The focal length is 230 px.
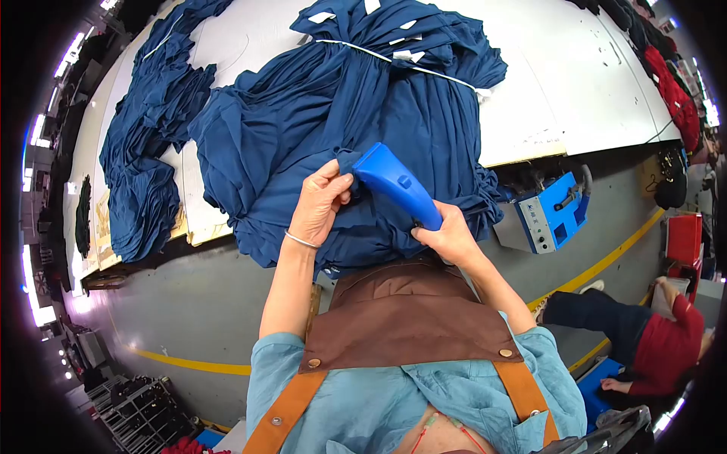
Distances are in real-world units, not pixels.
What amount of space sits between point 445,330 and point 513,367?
0.294 feet

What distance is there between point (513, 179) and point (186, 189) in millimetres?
1379

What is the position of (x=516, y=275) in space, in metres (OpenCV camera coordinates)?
(1.049, 0.415, 1.485)

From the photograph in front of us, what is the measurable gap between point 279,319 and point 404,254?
0.299 m

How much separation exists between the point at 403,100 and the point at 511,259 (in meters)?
1.357

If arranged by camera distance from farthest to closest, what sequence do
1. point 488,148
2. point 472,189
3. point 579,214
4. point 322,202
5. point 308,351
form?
point 579,214 > point 488,148 > point 472,189 > point 322,202 > point 308,351

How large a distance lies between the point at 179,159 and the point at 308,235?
0.657 m

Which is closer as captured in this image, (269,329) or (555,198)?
(269,329)

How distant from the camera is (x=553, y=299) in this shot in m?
1.200

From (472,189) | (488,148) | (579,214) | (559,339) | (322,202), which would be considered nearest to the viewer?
(322,202)

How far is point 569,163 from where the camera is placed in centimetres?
80.0

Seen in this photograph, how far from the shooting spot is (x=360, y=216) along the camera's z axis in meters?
0.390

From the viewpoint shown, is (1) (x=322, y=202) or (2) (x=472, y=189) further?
(2) (x=472, y=189)

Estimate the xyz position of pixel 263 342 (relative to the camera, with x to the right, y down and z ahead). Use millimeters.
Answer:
(-172, 188, 291)

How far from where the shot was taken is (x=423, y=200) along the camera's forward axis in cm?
30.3

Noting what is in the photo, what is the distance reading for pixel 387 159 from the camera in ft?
0.990

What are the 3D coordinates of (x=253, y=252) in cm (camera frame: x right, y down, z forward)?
(-25.7, 6.8, 43.8)

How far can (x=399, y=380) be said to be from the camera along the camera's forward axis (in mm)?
185

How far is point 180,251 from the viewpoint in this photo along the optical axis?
1944 mm

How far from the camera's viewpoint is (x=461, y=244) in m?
0.315

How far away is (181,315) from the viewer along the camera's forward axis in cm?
147.7

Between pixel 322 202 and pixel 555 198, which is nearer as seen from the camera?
pixel 322 202

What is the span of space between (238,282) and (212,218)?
103.1cm
